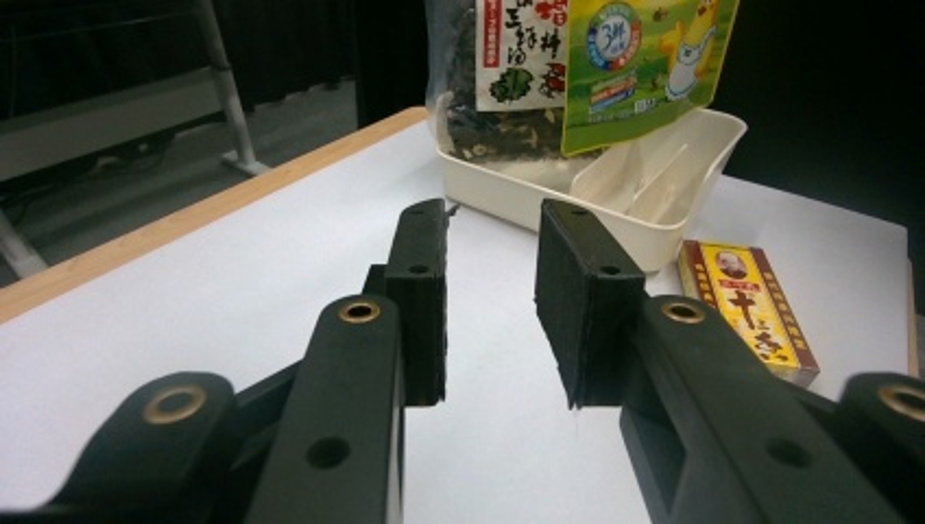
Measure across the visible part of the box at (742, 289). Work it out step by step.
Physical size ≈ 11.1 cm
Endpoints: (689, 241), (808, 347)
Size in the image = √((808 - 689)² + (347 - 241)²) = 159 px
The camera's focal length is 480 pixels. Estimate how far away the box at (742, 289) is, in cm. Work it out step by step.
Depth = focal length · physical size / size in the image = 480 · 11.1 / 159 = 33.5 cm
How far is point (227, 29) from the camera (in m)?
2.043
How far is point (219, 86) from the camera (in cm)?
164.9
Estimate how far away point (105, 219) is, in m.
1.587
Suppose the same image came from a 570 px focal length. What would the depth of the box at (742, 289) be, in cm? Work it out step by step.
Depth = focal length · physical size / size in the image = 570 · 11.1 / 159 = 39.8 cm
